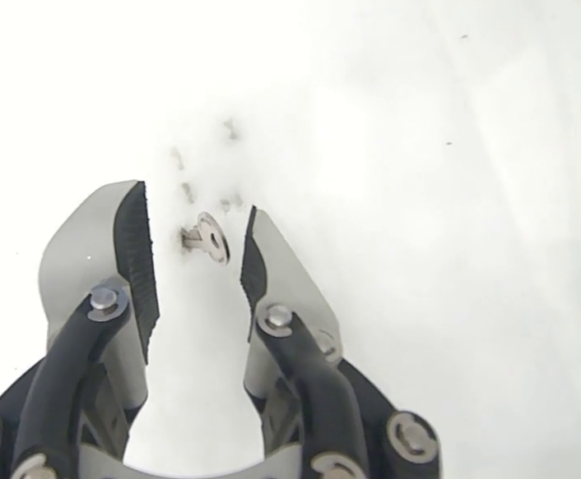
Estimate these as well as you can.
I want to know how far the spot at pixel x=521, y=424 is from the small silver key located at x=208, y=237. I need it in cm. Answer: 13.8
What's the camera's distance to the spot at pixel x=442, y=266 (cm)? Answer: 15.9
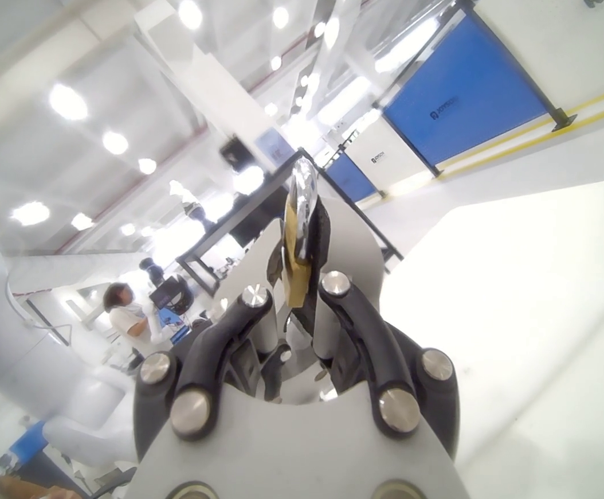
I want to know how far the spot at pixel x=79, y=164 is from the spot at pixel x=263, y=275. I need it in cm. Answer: 505.9
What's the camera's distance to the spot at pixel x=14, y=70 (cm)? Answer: 219.5
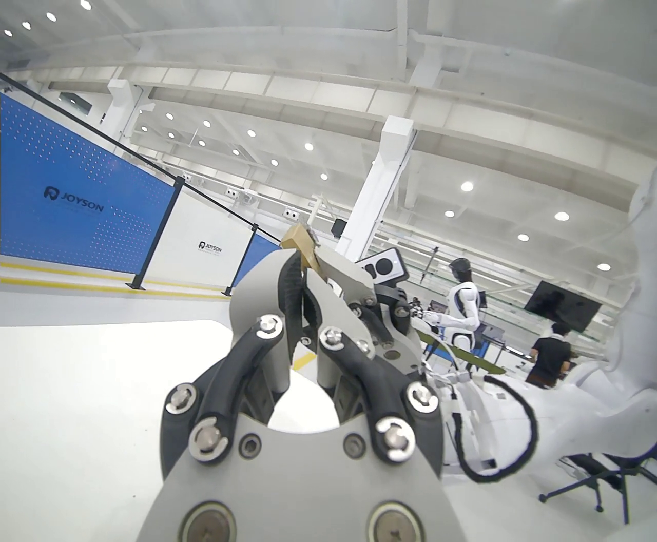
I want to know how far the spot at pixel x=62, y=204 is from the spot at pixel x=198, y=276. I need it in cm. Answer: 159.1
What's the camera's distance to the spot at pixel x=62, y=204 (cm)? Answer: 157.3
